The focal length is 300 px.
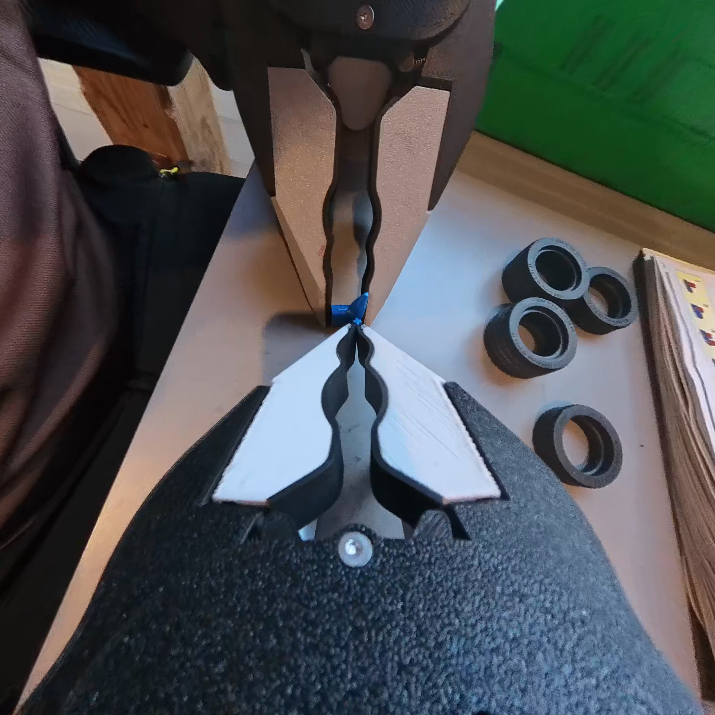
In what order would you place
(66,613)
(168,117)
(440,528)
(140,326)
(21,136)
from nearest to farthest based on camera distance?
1. (440,528)
2. (66,613)
3. (21,136)
4. (140,326)
5. (168,117)

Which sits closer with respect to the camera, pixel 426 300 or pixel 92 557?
pixel 92 557

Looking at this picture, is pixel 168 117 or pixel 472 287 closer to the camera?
pixel 472 287

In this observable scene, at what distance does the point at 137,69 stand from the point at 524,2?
0.854 ft

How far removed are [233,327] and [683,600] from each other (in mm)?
276

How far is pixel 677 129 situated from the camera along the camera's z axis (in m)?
0.188

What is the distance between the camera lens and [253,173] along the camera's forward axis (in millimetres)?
182

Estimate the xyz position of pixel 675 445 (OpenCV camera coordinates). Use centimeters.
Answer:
(18.5, 5.1, 17.4)

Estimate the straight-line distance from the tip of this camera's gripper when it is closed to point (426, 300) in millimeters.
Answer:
54

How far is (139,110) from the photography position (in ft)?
2.023

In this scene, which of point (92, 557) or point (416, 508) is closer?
point (416, 508)

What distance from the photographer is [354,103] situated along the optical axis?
0.425 ft

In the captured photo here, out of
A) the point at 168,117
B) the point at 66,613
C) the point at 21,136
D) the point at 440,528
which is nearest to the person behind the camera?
the point at 440,528

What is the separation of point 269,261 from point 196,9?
152 millimetres

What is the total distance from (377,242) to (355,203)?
0.075m

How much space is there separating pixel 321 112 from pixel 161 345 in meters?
0.197

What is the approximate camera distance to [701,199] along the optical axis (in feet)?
0.734

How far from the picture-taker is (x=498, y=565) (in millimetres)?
50

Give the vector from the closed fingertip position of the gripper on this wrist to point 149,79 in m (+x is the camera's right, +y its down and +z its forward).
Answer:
(-0.158, -0.198, 0.076)

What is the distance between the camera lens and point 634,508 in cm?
16.8

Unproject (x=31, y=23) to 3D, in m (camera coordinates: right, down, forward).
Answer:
(-0.220, -0.226, 0.203)

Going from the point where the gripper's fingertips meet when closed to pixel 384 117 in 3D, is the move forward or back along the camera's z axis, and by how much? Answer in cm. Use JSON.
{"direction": "back", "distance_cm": 4.0}

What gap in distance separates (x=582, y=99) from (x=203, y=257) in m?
0.290

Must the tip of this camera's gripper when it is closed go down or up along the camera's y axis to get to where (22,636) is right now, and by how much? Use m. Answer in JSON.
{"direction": "down", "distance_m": 0.168}

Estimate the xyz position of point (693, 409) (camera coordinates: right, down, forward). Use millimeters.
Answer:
(193, 30, 172)

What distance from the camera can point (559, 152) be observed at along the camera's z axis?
0.732 feet

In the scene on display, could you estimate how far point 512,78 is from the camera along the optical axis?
0.622 feet
